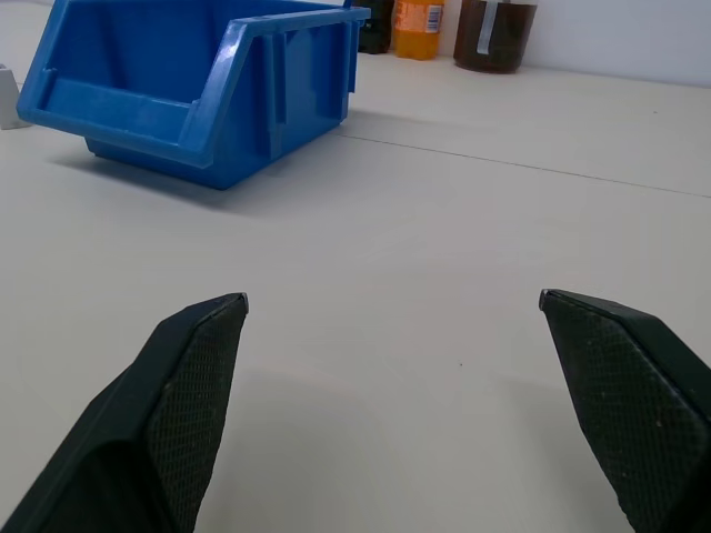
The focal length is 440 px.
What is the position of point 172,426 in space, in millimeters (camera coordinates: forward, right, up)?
(63, -25, -23)

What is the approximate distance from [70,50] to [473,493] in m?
0.275

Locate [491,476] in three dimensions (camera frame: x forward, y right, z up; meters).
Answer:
(0.103, 0.034, -0.050)

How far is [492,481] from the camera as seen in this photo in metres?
0.102

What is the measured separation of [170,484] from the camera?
0.062 m

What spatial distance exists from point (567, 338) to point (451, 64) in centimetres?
55.0

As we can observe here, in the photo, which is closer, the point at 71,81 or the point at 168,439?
the point at 168,439

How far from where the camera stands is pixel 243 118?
0.727 ft

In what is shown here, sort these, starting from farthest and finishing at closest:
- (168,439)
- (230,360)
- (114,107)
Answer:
1. (114,107)
2. (230,360)
3. (168,439)

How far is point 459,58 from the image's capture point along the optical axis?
549mm

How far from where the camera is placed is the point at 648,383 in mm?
66

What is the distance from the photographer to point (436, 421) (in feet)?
0.379

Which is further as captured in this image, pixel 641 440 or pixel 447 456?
pixel 447 456

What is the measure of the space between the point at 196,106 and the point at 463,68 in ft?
1.480

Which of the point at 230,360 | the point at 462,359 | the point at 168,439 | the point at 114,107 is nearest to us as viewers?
the point at 168,439

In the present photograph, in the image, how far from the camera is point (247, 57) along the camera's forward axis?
0.209 m

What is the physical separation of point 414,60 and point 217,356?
1.905ft

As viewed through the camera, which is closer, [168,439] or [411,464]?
[168,439]

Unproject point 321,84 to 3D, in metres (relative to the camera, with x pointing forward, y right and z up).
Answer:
(0.285, -0.017, 0.118)

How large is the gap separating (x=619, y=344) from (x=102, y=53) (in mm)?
285

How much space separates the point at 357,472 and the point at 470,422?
34 millimetres

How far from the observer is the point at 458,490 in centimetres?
10.1

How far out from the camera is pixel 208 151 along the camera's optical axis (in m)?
0.196
